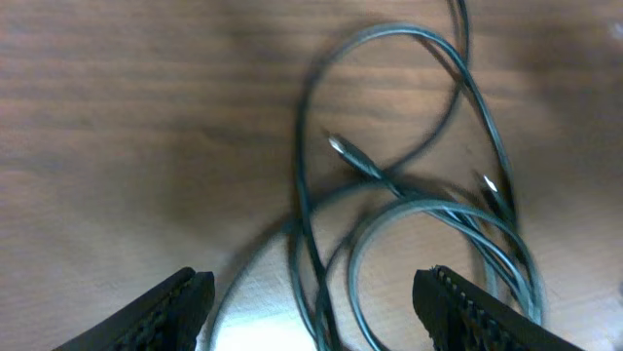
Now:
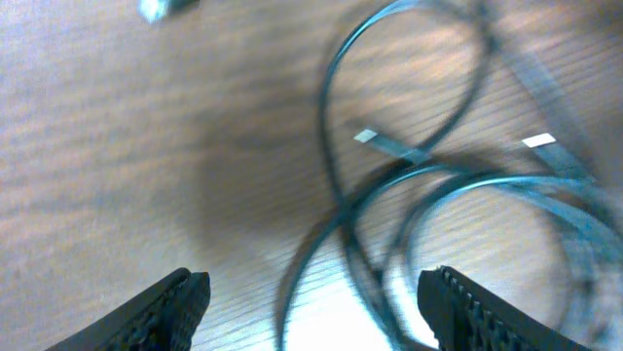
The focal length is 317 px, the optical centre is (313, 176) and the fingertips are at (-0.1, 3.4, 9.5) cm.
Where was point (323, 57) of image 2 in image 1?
[311, 65]
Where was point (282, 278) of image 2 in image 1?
[228, 266]
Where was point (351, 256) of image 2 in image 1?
[300, 253]
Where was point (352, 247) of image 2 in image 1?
[303, 244]
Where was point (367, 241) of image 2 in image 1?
[318, 240]
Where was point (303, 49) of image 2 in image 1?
[292, 54]
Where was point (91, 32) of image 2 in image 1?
out of view
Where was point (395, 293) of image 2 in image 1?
[336, 291]
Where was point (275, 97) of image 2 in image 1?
[256, 95]
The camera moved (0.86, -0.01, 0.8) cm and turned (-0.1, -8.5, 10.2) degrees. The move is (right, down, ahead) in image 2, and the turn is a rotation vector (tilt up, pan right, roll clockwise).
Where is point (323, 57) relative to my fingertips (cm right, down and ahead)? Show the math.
In image 1: (311, 65)
Lens distortion: small
Without the rotation = (311, 65) rotated by (0.1, 8.5, -10.2) degrees = (338, 62)
Shift in x = 338 - 323 = 15 px
Pixels from centre = 338 - 313 = 25 px
Depth = (focal length * move right - pixels from centre * move ahead) / shift = (317 * 0.86 - 25 * 0.8) / 15 = (272.62 - 20) / 15 = 252.62 / 15 = 16.8 cm
Right of the camera = (x - centre x) * depth / focal length = (323 - 313) * 16.8 / 317 = 0.5 cm
Down from the camera = (y - centre y) * depth / focal length = (57 - 176) * 16.8 / 317 = -6.3 cm
Offset = (right, down, depth) - fingertips = (0.5, -6.3, 16.8) - (-0.1, 3.4, 9.5) = (0.6, -9.7, 7.3) cm
Between the fingers? no
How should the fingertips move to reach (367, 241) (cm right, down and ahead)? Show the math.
In image 1: (318, 240)
Lens distortion: small, but the point shifts too little to triangulate reliably
Depth ≈ 16.3 cm
Right of the camera = (x - centre x) * depth / focal length = (367 - 313) * 16.3 / 317 = 2.8 cm
Down from the camera = (y - centre y) * depth / focal length = (241 - 176) * 16.3 / 317 = 3.3 cm
Offset = (right, down, depth) - fingertips = (2.8, 3.3, 16.3) - (-0.1, 3.4, 9.5) = (2.9, -0.1, 6.8) cm
Between the fingers? no
